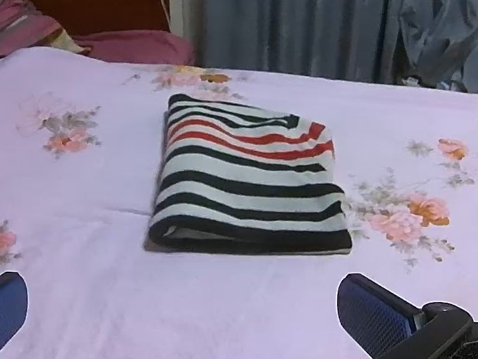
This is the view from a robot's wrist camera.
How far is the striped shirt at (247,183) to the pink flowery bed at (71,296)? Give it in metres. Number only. 0.246
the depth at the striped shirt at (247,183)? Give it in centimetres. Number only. 56.7
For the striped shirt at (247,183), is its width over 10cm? Yes.
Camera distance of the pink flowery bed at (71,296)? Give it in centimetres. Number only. 50.2
